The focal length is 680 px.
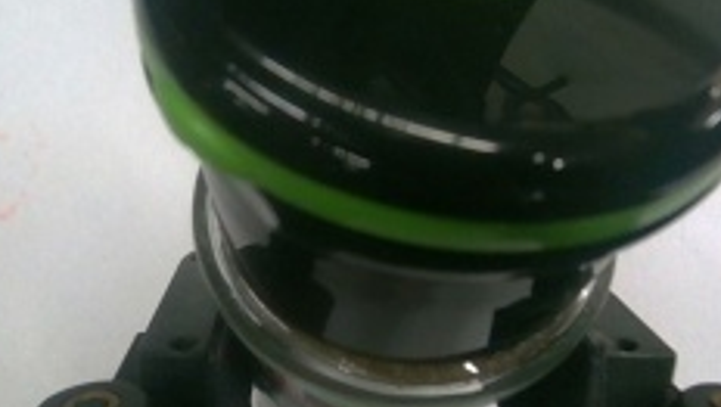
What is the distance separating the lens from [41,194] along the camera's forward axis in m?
0.164

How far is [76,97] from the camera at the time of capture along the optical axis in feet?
0.592

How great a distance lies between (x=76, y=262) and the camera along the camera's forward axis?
155 millimetres

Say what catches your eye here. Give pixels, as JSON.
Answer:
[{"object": "small dark jar", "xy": [402, 349]}, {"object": "black lid", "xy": [464, 35]}]

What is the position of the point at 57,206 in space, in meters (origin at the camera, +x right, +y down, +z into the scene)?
(-0.075, 0.001, 0.162)

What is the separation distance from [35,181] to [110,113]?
0.027 m

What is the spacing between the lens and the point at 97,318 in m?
0.148

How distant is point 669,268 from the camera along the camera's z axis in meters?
0.165

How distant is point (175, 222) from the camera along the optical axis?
0.534ft

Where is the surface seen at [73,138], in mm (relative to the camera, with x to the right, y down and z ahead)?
(-75, -17, 173)

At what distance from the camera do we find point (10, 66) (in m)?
0.184

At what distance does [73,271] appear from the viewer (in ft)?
0.503
